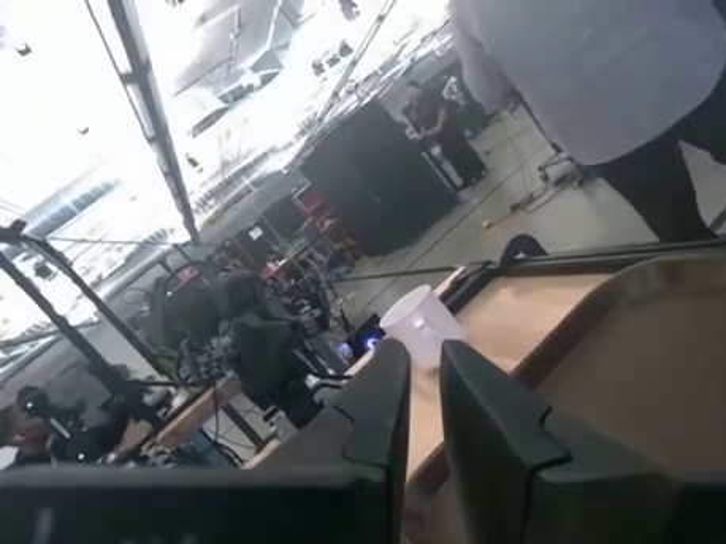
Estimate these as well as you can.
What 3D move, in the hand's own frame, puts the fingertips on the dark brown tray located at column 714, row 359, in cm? Right by 24 cm, then down by 13 cm, then forward by 24 cm.
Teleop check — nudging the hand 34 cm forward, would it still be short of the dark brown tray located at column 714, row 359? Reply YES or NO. NO.
